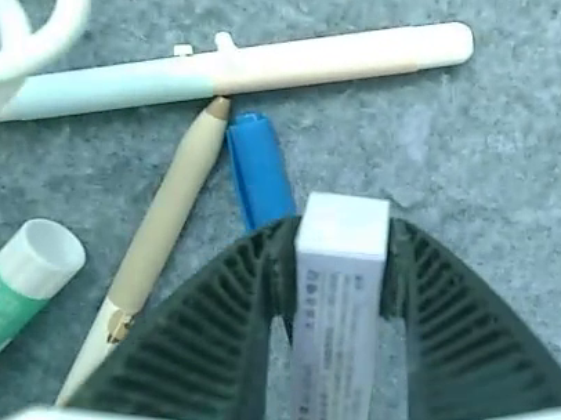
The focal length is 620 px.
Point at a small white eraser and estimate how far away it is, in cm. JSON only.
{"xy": [336, 326], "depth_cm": 12.0}
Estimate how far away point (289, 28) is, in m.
0.175
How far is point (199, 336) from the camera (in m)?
0.092
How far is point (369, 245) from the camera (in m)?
0.117
